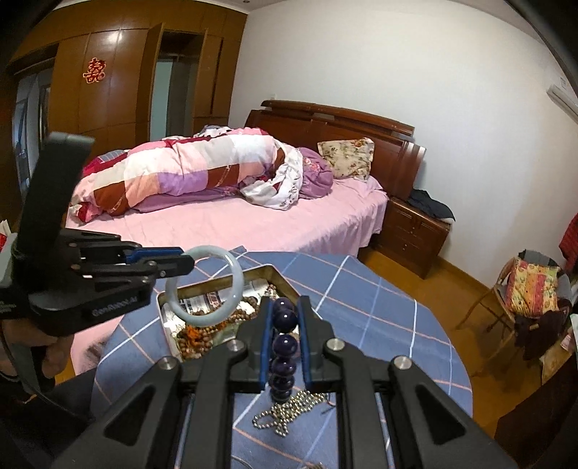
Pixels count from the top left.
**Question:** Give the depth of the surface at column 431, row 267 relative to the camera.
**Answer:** About 1.62 m.

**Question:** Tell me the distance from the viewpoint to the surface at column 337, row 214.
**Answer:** The depth is 1.09 m.

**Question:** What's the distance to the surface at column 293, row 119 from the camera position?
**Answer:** The surface at column 293, row 119 sits about 2.01 m away.

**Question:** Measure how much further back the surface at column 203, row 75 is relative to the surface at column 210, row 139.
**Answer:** It's 1.19 m deeper.

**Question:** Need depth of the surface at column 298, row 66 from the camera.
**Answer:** About 1.86 m from the camera.

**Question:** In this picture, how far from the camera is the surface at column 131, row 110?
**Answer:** 1.78 m.

